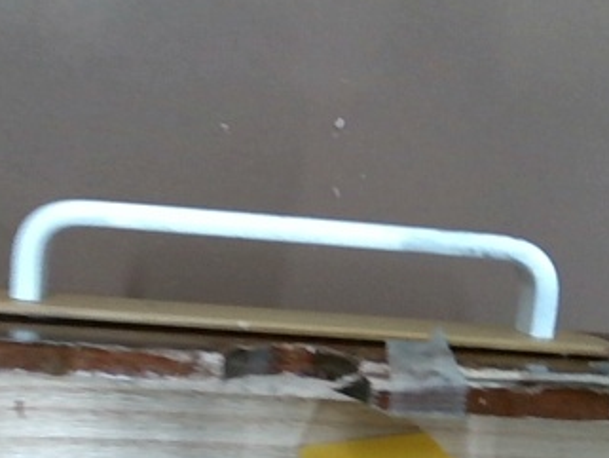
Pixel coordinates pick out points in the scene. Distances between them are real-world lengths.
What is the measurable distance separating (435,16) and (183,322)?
225 millimetres

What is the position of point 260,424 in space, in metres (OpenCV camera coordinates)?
(-0.015, 0.069, 0.252)

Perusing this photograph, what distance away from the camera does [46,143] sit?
0.34 meters

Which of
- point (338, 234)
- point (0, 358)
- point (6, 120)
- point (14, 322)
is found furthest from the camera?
point (6, 120)

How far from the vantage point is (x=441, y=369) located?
0.20m

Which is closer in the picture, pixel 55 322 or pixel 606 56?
pixel 55 322

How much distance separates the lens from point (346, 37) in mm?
360

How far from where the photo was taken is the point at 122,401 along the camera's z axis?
0.803 feet

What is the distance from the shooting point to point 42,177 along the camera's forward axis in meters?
0.35

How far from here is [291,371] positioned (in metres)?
0.20

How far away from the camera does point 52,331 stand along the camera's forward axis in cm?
18.6

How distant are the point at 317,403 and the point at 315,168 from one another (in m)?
0.14

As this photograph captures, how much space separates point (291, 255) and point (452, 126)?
0.330 feet

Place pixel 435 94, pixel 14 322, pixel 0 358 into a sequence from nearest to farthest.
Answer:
pixel 0 358 → pixel 14 322 → pixel 435 94

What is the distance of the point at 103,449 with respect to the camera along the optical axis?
24.5 centimetres

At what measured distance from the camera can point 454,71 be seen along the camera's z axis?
0.37 metres

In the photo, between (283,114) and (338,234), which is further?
(283,114)

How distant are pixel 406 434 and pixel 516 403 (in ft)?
0.23

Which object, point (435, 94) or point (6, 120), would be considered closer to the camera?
point (6, 120)

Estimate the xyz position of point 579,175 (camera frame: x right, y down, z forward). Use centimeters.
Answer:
(13.8, -2.6, 38.7)

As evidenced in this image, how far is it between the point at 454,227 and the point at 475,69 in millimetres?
76

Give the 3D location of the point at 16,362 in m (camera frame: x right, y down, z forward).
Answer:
(-0.070, 0.032, 0.172)

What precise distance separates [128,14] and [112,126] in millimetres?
51
